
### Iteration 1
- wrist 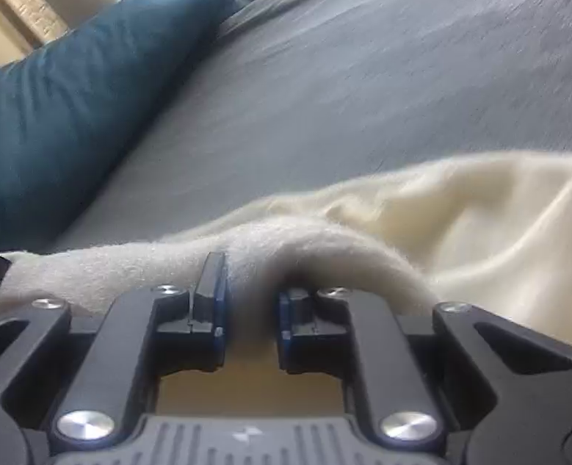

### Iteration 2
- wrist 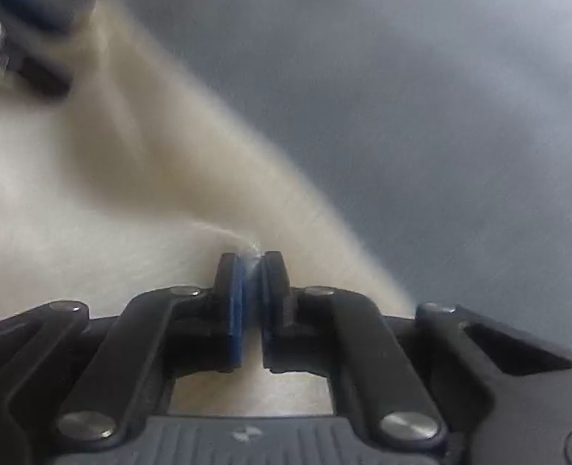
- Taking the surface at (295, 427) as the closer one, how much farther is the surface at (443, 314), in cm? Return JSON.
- {"result_cm": 3.0}
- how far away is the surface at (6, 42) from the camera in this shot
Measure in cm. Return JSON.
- {"result_cm": 22.3}
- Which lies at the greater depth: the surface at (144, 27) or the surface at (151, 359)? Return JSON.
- {"result": "surface at (144, 27)"}
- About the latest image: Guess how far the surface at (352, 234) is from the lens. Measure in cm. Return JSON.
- {"result_cm": 26.8}
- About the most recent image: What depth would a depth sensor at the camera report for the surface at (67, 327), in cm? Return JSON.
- {"result_cm": 8.4}
